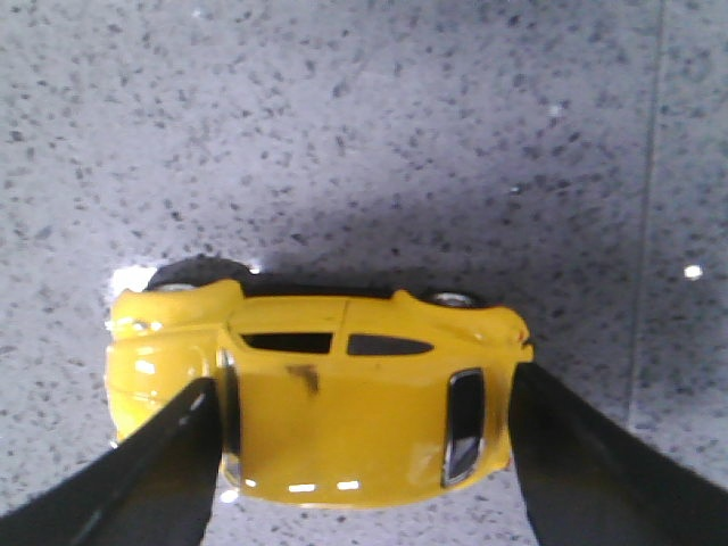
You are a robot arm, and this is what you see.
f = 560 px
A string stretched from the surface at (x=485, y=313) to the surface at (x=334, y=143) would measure 5.6cm.
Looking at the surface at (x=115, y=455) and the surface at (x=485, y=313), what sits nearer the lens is the surface at (x=115, y=455).
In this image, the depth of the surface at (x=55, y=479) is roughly 16.0cm.
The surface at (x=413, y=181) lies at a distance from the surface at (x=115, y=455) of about 9.1cm.
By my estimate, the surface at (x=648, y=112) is 13.8cm from the camera.
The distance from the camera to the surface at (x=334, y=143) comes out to 14.1cm.
